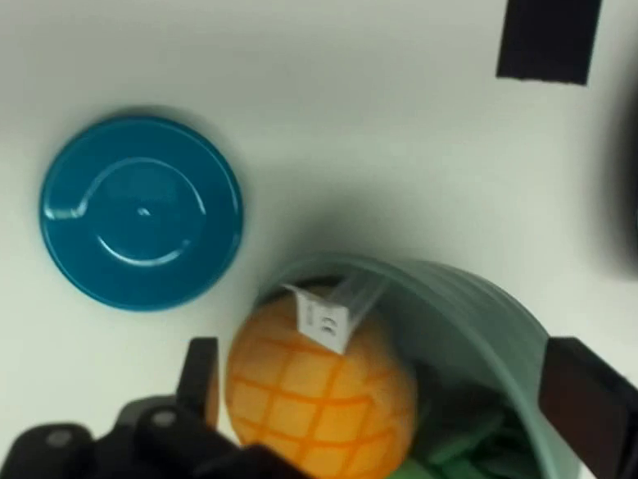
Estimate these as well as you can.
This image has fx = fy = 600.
**Question:** Does the blue dish fit in 200 millimetres of space side to side?
**Answer:** yes

**Question:** Tell me how far into the scene the blue dish sits, measured from the camera.
**Answer:** Looks like 290 millimetres.

